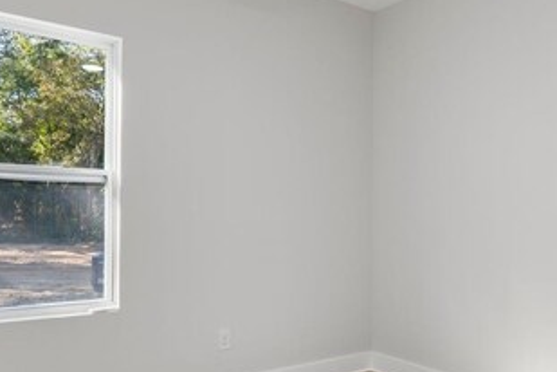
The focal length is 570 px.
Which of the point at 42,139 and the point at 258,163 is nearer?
the point at 42,139

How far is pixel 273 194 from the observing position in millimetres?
3757

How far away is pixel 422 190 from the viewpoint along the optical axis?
3798 millimetres

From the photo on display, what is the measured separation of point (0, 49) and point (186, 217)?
1207 mm

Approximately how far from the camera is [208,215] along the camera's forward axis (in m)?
3.50

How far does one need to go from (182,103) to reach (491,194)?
1.87m

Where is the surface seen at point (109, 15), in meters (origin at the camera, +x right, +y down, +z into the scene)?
(-0.86, -0.87, 3.26)

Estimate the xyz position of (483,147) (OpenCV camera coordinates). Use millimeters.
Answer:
(1244, -234, 3358)

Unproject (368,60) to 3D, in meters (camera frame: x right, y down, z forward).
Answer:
(0.68, -0.91, 4.28)

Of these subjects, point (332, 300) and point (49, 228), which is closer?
point (49, 228)

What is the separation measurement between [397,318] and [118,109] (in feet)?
7.40

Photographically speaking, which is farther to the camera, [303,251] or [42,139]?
[303,251]

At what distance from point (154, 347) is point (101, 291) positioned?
42 centimetres

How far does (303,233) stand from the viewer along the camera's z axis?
12.7ft

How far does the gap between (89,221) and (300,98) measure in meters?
1.55

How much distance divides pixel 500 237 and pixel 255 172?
1.56m

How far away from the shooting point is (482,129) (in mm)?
3378

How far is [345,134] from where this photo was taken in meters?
4.13

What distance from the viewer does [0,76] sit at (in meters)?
3.06

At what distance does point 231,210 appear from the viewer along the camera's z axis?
359 cm

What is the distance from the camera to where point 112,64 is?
10.9 ft
